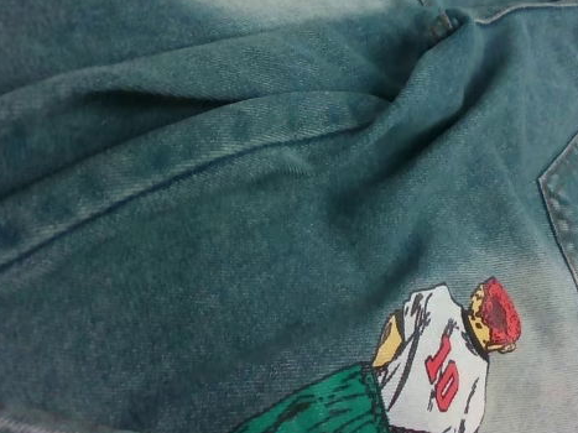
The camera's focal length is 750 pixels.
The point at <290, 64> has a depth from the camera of 25.5 centimeters.
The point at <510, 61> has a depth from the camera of 32.0 centimeters.
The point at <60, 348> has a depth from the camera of 18.5 centimeters.
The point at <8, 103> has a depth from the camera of 17.7 centimeters.
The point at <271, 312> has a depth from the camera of 22.3 centimeters.
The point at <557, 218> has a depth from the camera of 33.0 centimeters.
